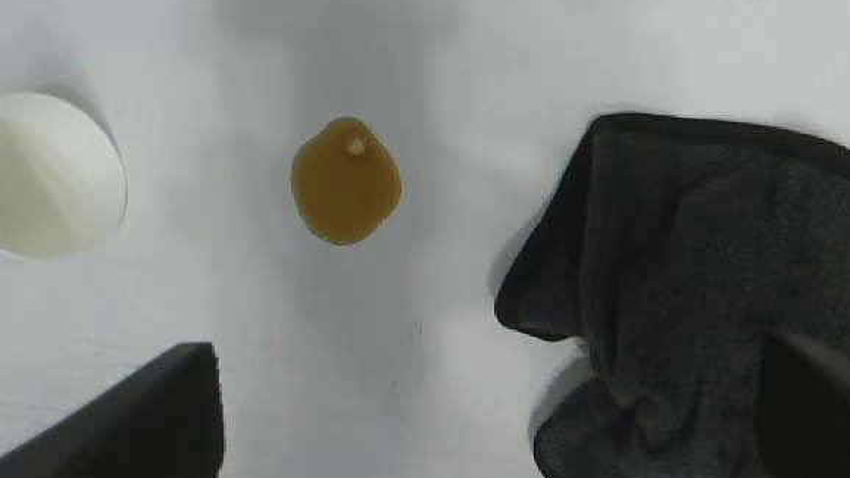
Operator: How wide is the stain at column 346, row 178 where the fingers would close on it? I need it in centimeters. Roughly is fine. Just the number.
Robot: 4
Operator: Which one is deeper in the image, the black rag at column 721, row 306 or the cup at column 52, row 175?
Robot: cup
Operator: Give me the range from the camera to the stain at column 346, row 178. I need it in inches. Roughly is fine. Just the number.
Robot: 11
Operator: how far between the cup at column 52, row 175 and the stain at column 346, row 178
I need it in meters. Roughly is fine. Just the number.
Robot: 0.14
